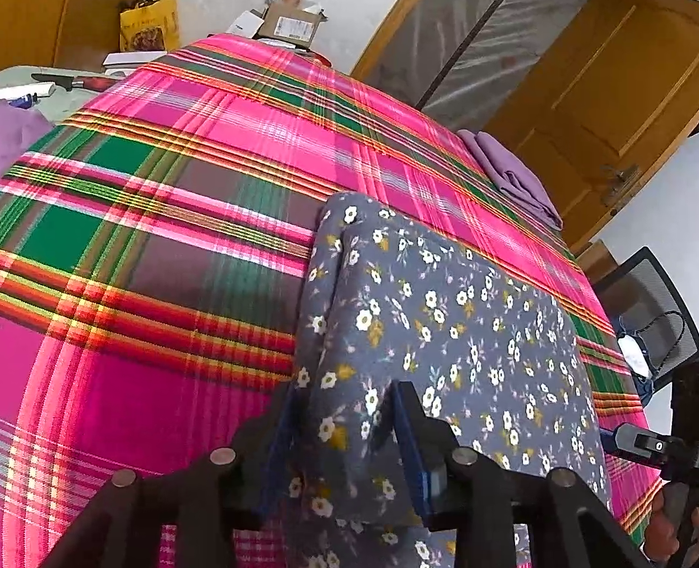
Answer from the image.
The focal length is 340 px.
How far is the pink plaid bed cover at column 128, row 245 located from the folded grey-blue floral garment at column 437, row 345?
Best guess: 155 millimeters.
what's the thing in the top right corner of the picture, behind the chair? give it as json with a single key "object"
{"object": "wooden door"}
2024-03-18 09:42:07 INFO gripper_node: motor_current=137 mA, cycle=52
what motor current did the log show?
137 mA
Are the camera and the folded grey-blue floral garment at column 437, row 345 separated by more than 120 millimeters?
yes
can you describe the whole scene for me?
a gripper with dark jaws is reaching toward some folded floral fabric lying on a bright plaid cloth. there's folded purple fabric near the edges, and a wooden door and a mesh-backed chair over on the right. part of someone's hand shows at the lower right.
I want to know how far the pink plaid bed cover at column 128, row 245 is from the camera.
Roughly 138 millimeters from the viewpoint.
